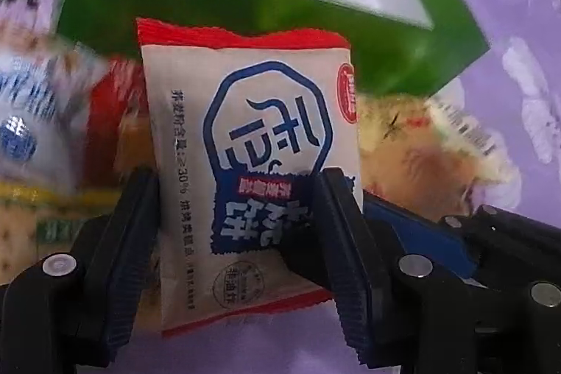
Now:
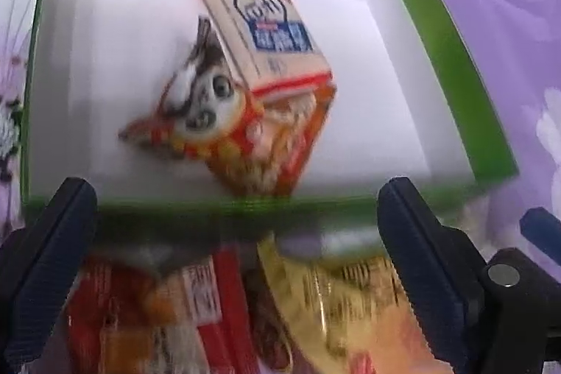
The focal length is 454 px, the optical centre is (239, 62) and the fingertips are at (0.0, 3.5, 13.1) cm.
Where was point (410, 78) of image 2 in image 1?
out of view
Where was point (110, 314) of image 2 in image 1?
[131, 104]
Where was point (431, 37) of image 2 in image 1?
out of view
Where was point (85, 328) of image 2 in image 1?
[106, 116]
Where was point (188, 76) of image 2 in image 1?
out of view
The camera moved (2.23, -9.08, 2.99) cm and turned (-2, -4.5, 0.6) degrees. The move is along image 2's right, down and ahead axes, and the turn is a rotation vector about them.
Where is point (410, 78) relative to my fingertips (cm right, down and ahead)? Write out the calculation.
Match in image 1: out of view, so can't triangulate
Depth ≈ 33.3 cm
Right of the camera ≈ 13.2 cm
Down from the camera ≈ 1.2 cm
From the fingertips = (right, down, depth) - fingertips = (13.2, 1.2, 33.3) - (0.0, 3.5, 13.1) = (13.2, -2.3, 20.2) cm
Would the fingertips close on that exact spot? no
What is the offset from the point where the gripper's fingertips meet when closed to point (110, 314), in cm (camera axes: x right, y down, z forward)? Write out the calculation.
Match in image 1: (131, 104)
Lens distortion: too large to triangulate
Depth ≈ 15.7 cm
Right of the camera ≈ -5.2 cm
Down from the camera ≈ 10.1 cm
From the fingertips = (right, down, depth) - fingertips = (-5.2, 10.1, 15.7) - (0.0, 3.5, 13.1) = (-5.2, 6.6, 2.6) cm
Would the fingertips close on that exact spot? no
